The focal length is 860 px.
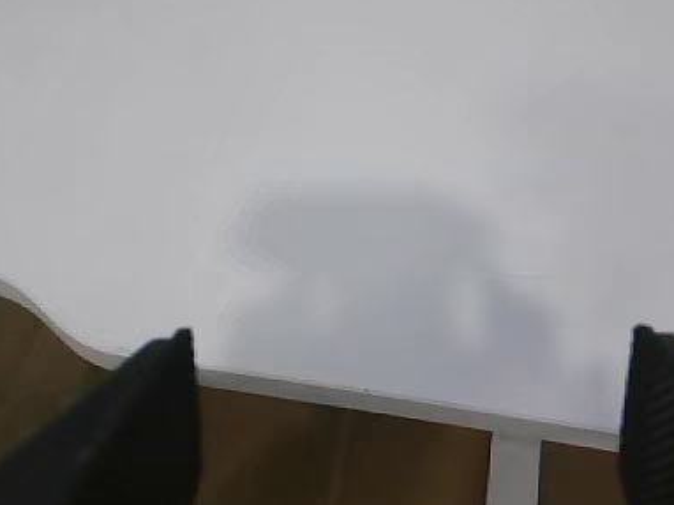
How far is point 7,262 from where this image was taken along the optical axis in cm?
39.6

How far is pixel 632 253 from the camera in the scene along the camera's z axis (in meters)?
0.402

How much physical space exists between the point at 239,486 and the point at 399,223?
2.949 feet

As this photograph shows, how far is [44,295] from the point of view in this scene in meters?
0.387

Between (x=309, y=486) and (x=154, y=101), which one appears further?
(x=309, y=486)

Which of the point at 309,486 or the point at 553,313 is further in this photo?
the point at 309,486

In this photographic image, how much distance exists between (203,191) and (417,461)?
0.922 meters

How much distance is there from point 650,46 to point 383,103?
6.26 inches

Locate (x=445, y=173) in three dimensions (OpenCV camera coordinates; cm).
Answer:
(5.4, -3.9, 42.5)

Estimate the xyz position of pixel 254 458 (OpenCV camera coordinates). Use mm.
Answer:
(-113, 288, 1252)

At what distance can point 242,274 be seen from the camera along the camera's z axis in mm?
393

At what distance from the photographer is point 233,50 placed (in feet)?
1.528

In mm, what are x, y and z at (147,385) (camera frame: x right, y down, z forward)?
(-22, 15, 103)

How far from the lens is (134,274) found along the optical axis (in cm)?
39.2

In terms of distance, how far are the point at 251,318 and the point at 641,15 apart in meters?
0.290

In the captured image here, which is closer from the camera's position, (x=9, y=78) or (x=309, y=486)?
(x=9, y=78)

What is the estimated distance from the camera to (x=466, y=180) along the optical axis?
0.423 meters

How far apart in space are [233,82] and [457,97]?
0.117 m

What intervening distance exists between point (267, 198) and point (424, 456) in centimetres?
92.3

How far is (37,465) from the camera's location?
0.291 ft

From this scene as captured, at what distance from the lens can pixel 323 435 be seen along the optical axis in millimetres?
1277
